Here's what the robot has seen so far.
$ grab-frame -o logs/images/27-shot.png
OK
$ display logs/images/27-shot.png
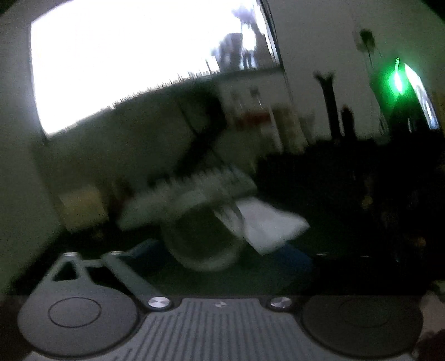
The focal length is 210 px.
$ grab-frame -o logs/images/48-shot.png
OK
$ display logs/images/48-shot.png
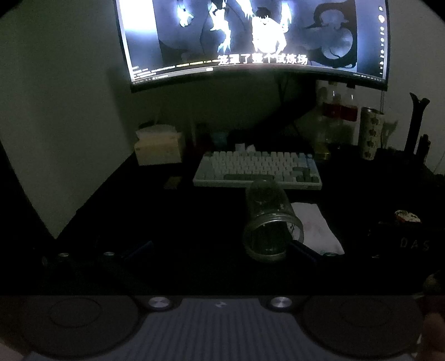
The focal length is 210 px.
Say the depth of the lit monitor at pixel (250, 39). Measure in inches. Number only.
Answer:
13.6
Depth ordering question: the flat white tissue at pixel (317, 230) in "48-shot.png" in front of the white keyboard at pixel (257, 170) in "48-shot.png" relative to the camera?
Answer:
yes
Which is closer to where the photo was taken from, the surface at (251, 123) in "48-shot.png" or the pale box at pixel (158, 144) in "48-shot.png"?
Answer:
pale box at pixel (158, 144) in "48-shot.png"
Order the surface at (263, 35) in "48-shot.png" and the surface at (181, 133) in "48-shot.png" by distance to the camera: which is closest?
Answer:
surface at (263, 35) in "48-shot.png"
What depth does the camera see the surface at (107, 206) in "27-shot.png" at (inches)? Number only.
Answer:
21.9
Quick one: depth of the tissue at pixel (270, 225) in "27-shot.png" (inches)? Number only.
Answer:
13.1
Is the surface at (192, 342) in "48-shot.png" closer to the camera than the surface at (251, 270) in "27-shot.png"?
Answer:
yes
